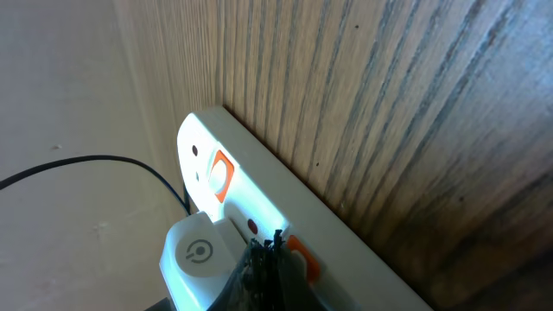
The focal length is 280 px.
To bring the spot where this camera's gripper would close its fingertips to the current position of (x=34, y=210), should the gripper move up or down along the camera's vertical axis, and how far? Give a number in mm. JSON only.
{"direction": "down", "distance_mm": 50}

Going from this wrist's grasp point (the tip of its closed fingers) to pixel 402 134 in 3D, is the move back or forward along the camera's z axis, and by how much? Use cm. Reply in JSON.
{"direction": "back", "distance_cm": 2.2}

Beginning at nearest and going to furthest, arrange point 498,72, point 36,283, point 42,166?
point 498,72 → point 42,166 → point 36,283

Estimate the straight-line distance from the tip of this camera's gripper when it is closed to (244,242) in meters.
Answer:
0.026

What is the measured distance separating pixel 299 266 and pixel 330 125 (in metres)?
0.050

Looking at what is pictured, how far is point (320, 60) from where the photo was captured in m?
0.088

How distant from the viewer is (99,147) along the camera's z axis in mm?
414

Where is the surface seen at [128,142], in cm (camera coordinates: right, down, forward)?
(-22.7, -1.7, 43.5)

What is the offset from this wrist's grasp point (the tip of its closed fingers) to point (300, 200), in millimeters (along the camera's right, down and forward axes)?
(10, -17, 13)

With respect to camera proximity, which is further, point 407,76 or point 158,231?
point 158,231

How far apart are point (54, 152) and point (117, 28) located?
0.631 feet

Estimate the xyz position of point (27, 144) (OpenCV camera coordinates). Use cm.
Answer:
(-31.7, -1.2, 35.7)

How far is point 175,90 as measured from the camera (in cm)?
23.0

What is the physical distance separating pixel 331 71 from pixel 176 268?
8.5 cm

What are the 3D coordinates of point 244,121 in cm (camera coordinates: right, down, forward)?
(-1.5, -1.7, 14.4)

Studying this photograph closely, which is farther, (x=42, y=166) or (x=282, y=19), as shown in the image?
(x=42, y=166)

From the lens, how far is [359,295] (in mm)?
82

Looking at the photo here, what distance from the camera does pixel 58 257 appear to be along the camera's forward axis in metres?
0.497

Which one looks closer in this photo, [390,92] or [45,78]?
[390,92]

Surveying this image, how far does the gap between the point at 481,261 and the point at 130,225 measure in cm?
59.9

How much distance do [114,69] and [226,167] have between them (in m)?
0.320

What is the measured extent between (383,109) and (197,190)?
11.8cm

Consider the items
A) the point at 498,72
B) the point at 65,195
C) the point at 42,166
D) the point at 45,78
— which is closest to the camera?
the point at 498,72

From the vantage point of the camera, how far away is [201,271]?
9.8 centimetres

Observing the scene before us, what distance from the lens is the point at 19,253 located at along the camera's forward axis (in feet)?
1.469

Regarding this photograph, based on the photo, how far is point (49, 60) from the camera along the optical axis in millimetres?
317

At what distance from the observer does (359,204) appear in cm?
9.4
